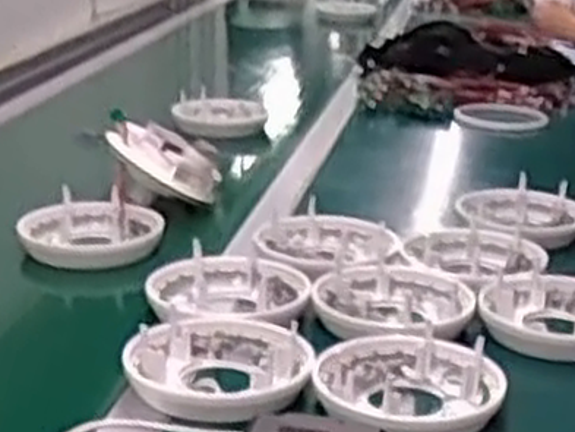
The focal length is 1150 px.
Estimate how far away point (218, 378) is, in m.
0.80
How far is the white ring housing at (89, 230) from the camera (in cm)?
108.1
